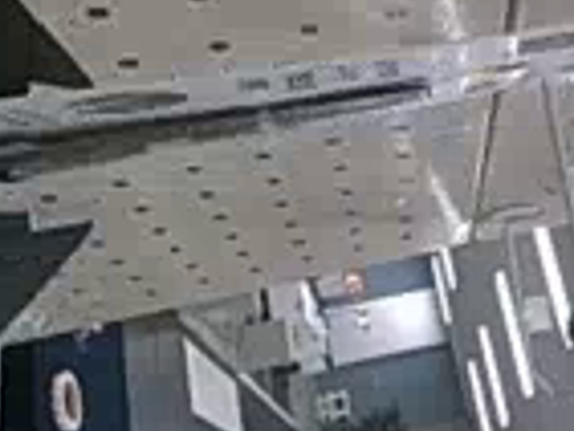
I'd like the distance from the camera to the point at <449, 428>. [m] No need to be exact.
The distance from the camera to the point at <449, 428> is 7.5 metres.
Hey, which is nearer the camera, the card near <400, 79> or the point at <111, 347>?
Of the card near <400, 79> and the point at <111, 347>, the shallower in depth is the card near <400, 79>.
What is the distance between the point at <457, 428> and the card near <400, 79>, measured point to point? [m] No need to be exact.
From the point at <457, 428> to the card near <400, 79> it is 7.7 metres.
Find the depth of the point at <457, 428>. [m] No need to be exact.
From where the picture was taken, the point at <457, 428> is about 7.4 metres away.
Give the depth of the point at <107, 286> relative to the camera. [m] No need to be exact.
In camera coordinates, the point at <107, 286> has a depth of 0.5 metres.
